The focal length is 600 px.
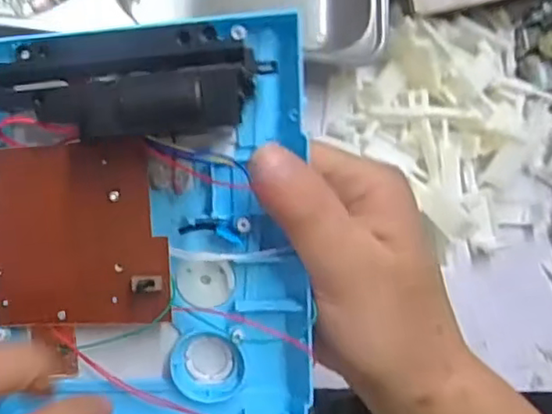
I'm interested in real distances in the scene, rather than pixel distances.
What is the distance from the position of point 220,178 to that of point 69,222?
2.44 inches

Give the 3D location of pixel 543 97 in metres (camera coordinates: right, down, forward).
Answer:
(0.170, -0.070, 0.464)

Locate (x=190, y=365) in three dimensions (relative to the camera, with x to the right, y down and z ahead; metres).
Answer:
(-0.037, 0.067, 0.248)

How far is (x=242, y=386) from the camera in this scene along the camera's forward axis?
24.6 cm

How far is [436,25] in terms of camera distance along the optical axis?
1.379ft

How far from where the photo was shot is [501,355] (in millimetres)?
434

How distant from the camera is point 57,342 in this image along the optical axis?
0.235 meters

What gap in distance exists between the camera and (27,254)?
227mm

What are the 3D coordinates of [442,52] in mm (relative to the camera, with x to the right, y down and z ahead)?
(95, -92, 415)

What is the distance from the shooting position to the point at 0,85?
206 mm

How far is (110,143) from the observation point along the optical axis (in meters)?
0.223

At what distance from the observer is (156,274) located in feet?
0.752

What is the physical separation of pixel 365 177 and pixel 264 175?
46 millimetres

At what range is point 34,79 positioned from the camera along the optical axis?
0.689 feet
